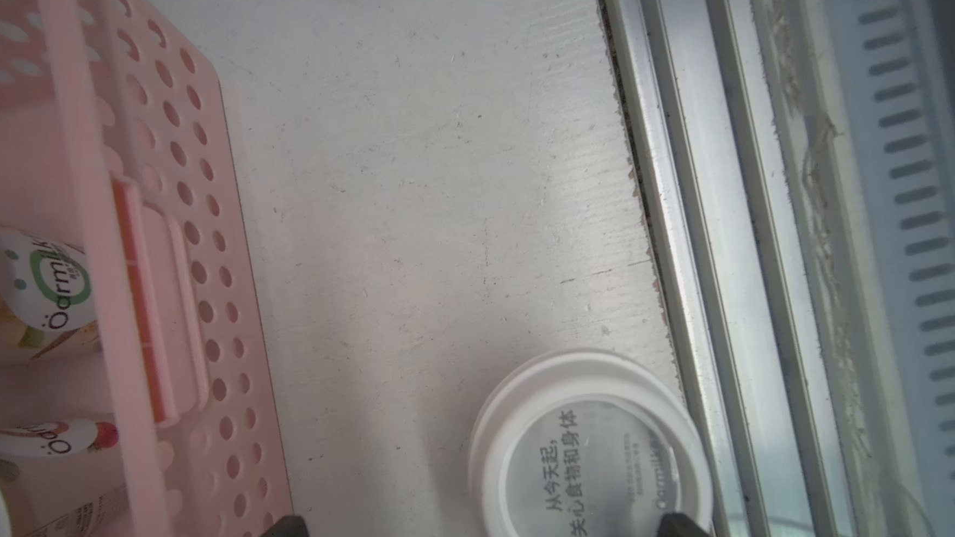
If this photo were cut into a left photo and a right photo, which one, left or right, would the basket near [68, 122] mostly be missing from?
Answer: right
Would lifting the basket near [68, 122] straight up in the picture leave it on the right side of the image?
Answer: no
